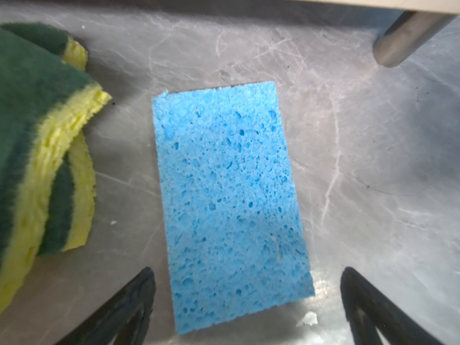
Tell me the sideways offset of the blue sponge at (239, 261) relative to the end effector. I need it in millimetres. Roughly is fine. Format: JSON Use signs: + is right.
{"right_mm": -4}
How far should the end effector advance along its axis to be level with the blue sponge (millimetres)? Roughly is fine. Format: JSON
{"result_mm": 14}
